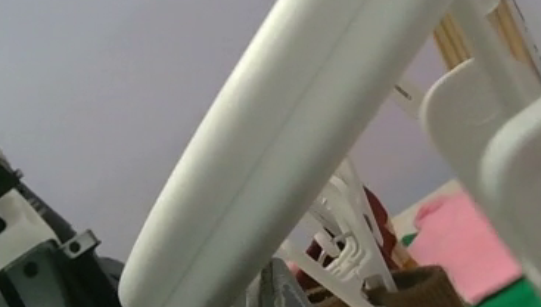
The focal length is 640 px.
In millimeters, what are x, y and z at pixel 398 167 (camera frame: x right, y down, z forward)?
(197, 23, 993)

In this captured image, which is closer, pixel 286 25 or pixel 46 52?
pixel 286 25

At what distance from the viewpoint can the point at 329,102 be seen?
0.310 feet

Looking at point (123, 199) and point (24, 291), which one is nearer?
point (24, 291)

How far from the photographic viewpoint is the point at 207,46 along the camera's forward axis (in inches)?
35.74

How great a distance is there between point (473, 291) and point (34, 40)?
2.143ft

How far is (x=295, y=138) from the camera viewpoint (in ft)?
0.315

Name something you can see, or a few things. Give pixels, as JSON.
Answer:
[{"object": "hanger bar", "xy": [332, 62]}]

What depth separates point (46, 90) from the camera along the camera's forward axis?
90.1 cm

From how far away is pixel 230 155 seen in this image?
0.097 m

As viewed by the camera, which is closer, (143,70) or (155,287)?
(155,287)

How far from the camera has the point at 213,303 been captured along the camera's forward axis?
0.103 metres

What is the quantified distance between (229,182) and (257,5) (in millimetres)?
829

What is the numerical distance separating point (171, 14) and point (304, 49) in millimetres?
829

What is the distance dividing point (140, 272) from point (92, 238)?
239 mm

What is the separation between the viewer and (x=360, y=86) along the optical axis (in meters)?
0.094

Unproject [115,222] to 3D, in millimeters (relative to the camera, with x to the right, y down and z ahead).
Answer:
(-238, 106, 968)

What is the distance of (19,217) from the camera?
1.097ft
